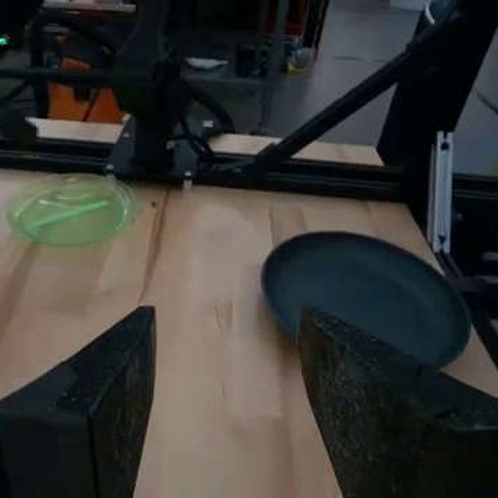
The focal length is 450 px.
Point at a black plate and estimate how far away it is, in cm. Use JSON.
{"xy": [336, 271], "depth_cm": 49.2}
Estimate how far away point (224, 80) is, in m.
3.012
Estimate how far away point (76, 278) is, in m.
0.473
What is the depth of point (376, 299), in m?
0.464
